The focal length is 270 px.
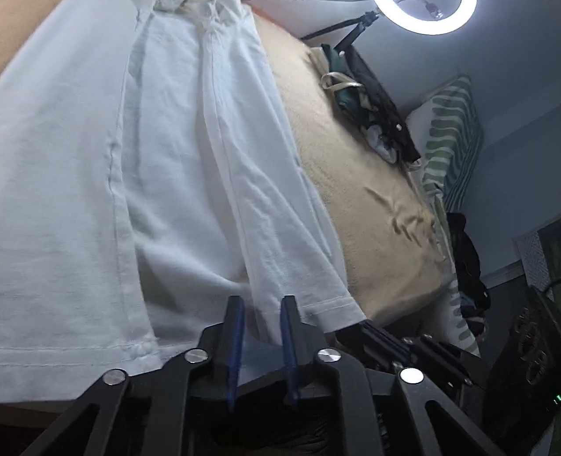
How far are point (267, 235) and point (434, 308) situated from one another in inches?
31.51

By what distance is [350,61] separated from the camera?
424 millimetres

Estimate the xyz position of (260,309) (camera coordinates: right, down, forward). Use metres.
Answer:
(-0.010, 0.041, 0.131)

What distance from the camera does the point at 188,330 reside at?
0.355 feet

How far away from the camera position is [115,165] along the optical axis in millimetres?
108

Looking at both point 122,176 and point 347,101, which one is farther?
point 347,101

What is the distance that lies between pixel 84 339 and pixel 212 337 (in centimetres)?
4.8

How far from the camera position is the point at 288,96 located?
0.955ft

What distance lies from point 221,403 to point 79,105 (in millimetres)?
150

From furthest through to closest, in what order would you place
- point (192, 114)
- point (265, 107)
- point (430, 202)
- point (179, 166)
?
point (430, 202) → point (265, 107) → point (192, 114) → point (179, 166)

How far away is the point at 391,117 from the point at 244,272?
44.7cm

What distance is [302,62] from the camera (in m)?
0.416

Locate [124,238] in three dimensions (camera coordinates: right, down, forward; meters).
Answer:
(-0.065, 0.004, 0.100)

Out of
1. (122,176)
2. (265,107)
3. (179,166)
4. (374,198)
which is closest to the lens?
(122,176)

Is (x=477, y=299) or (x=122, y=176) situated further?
(x=477, y=299)

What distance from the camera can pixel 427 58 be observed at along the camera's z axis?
2.160 feet

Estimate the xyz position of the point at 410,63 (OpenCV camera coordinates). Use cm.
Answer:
(43.3, -53.3, 68.3)

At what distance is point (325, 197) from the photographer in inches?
9.74

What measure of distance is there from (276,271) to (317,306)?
1.27 inches

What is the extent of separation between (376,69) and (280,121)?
2.251 feet

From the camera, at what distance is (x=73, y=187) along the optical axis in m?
0.089

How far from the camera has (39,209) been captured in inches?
2.92

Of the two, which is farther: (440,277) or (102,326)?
(440,277)
